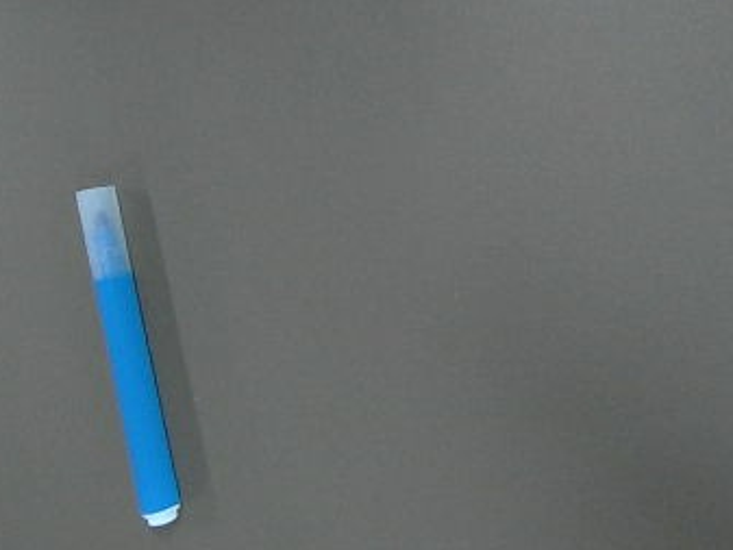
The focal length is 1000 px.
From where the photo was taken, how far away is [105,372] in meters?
0.415

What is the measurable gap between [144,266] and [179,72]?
7.8 cm

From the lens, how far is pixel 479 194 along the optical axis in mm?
381

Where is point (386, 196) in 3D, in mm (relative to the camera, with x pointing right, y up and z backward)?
(8, 30, -388)

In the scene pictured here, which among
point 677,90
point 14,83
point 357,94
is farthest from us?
point 14,83

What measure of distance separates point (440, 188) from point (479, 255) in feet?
0.098

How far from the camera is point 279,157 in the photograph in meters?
0.395

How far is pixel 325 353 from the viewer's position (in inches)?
15.67

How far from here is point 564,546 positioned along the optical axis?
0.386 meters

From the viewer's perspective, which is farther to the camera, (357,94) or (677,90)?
(357,94)

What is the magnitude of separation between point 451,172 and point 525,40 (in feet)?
0.190

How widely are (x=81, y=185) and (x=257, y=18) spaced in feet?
0.322

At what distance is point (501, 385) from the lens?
0.386 metres

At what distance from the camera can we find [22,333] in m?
0.421

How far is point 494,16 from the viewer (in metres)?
0.374

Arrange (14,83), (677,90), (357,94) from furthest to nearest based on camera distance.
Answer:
(14,83)
(357,94)
(677,90)

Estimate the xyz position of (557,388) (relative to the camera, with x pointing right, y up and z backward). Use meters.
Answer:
(0.073, -0.043, -0.381)

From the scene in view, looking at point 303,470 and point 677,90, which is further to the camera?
point 303,470

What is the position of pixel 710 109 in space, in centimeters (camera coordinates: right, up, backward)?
(12.7, 6.1, -36.1)

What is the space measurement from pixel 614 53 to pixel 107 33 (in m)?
0.201

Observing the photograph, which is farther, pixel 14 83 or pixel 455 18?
pixel 14 83

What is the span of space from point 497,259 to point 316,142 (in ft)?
0.275

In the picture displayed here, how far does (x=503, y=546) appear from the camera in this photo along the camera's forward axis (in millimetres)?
391
